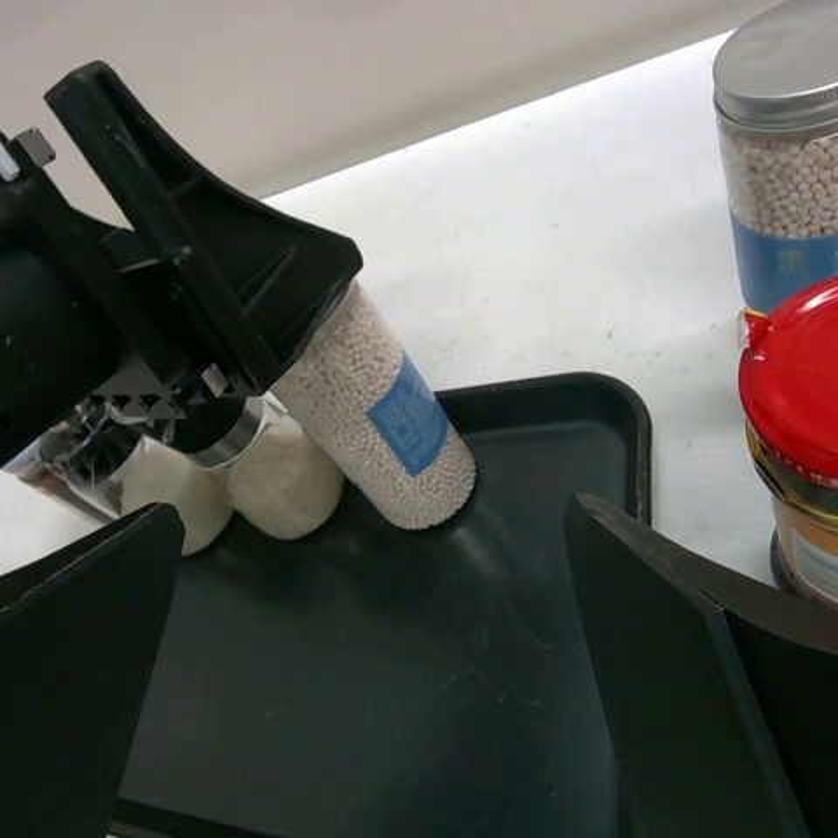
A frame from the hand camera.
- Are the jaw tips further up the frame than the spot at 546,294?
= no
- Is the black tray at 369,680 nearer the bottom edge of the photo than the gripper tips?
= yes
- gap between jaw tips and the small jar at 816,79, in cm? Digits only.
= 19.2
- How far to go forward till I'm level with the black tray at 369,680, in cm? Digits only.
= 3.7
